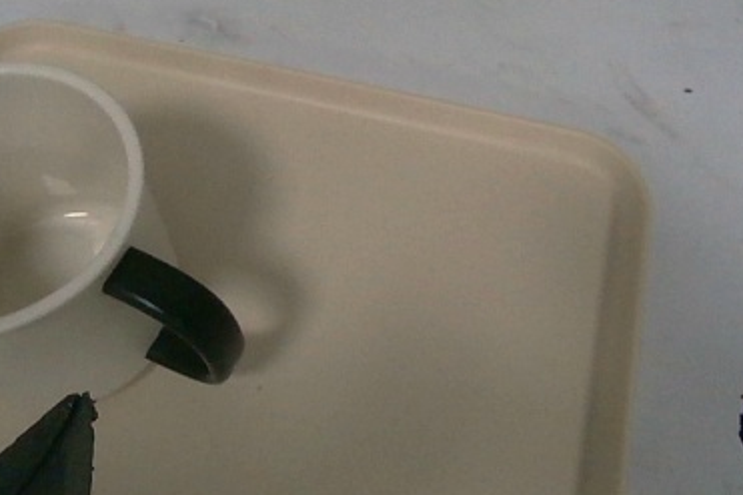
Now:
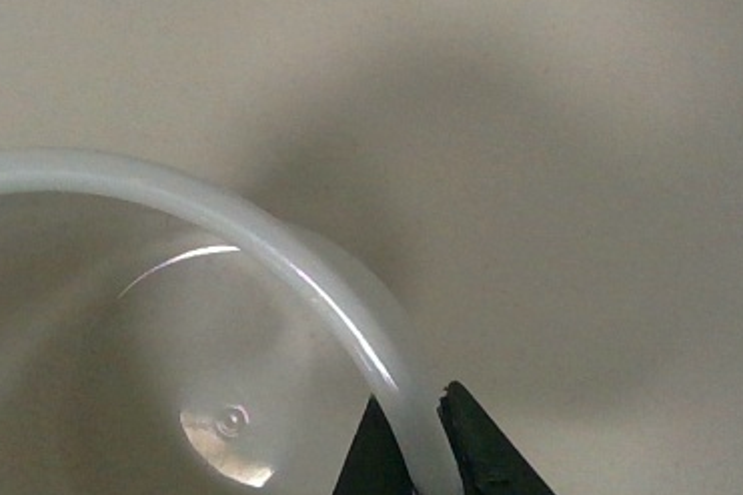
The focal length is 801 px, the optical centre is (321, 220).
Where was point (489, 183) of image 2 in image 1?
[332, 279]
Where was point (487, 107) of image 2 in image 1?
[324, 233]
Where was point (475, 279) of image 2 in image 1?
[333, 341]
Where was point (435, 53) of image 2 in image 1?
[285, 205]
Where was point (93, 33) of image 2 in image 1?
[52, 223]
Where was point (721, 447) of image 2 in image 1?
[519, 425]
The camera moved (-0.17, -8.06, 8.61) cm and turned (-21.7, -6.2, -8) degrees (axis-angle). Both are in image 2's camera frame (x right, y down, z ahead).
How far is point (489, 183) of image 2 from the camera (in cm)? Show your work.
In image 1: (332, 279)
Lens distortion: small
Corrected for the turn = (332, 279) rotated by (21.7, 6.2, 8) degrees = (436, -25)
Disparity in y = -25 - 183 = -208 px
Pixels from centre = -25 - 220 = -245 px
Depth = (focal length * move down - pixels from centre * move ahead) / disparity = (801 * (-8.06) - (-245) * 8.61) / (-208) = (-6456.06 - (-2109.45)) / (-208) = -4346.61 / (-208) = 20.9 cm
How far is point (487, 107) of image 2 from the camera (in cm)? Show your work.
In image 1: (324, 233)
Lens distortion: small
Corrected for the turn = (324, 233) rotated by (21.7, 6.2, 8) degrees = (436, -77)
Disparity in y = -77 - 107 = -184 px
Pixels from centre = -77 - 220 = -297 px
Depth = (focal length * move down - pixels from centre * move ahead) / disparity = (801 * (-8.06) - (-297) * 8.61) / (-184) = (-6456.06 - (-2557.17)) / (-184) = -3898.89 / (-184) = 21.2 cm
